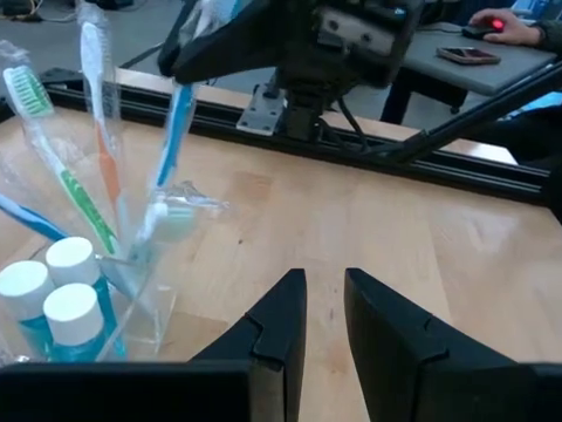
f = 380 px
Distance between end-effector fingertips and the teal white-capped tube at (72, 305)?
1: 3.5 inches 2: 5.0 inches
2: 5.0 inches
